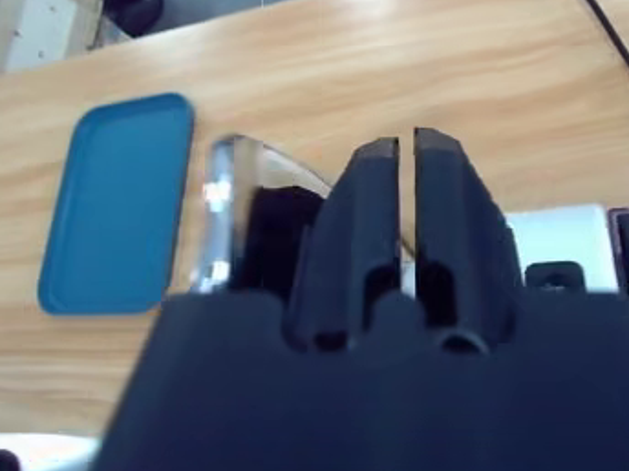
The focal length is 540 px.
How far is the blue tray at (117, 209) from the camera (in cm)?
60.1
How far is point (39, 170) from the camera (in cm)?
65.4
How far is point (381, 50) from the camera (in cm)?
53.0
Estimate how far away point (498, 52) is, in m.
0.483
